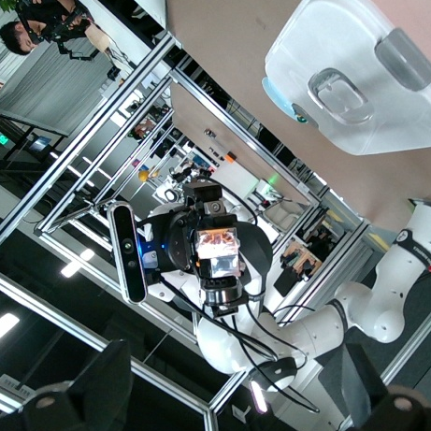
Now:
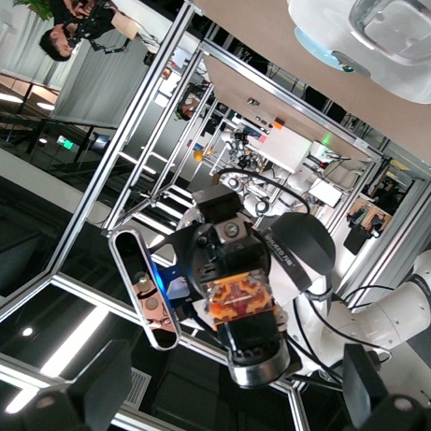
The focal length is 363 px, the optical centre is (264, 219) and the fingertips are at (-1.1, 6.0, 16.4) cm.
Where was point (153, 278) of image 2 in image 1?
[136, 245]
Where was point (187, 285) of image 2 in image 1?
[157, 259]
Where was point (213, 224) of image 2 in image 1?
[202, 203]
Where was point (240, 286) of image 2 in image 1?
[221, 237]
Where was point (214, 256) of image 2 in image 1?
[199, 225]
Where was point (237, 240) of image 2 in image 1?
[218, 213]
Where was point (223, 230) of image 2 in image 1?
[210, 206]
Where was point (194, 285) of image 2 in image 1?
[169, 255]
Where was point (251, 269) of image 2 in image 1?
[229, 228]
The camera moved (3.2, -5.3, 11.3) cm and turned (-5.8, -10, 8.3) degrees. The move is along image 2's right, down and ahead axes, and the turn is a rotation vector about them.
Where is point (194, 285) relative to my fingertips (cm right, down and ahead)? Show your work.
In image 1: (169, 255)
Lens distortion: small
Without the rotation = (169, 255) rotated by (5.8, 10, -8.3) degrees = (238, 226)
Shift in y = 226 - 285 = -59 px
Pixels from centre = 226 - 219 = 7 px
Depth = (focal length × move down - pixels from centre × move ahead) / shift = (363 × (-5.3) - 7 × 11.3) / (-59) = (-1923.9 - 79.1) / (-59) = -2003 / (-59) = 33.9 cm
Right of the camera = (x - centre x) × depth / focal length = (194 - 264) × 33.9 / 363 = -6.5 cm
Down from the camera = (y - centre y) × depth / focal length = (285 - 219) × 33.9 / 363 = 6.2 cm
Offset = (right, down, depth) - fingertips = (-6.5, 6.2, 33.9) - (-1.1, 6.0, 16.4) = (-5.4, 0.2, 17.5) cm
If I closed now, would that point be between the fingertips? no
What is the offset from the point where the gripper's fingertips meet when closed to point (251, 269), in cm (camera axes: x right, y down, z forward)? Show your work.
In image 1: (229, 228)
Lens distortion: small
Without the rotation = (229, 228) rotated by (5.8, 10, -8.3) degrees = (291, 192)
Shift in y = 192 - 269 = -77 px
Pixels from centre = 192 - 219 = -27 px
Depth = (focal length × move down - pixels from centre × move ahead) / shift = (363 × (-5.3) - (-27) × 11.3) / (-77) = (-1923.9 - (-305.1)) / (-77) = -1618.8 / (-77) = 21.0 cm
Right of the camera = (x - centre x) × depth / focal length = (251 - 264) × 21.0 / 363 = -0.8 cm
Down from the camera = (y - centre y) × depth / focal length = (269 - 219) × 21.0 / 363 = 2.9 cm
Offset = (right, down, depth) - fingertips = (-0.8, 2.9, 21.0) - (-1.1, 6.0, 16.4) = (0.3, -3.1, 4.6) cm
If I closed now, would that point be between the fingertips? no
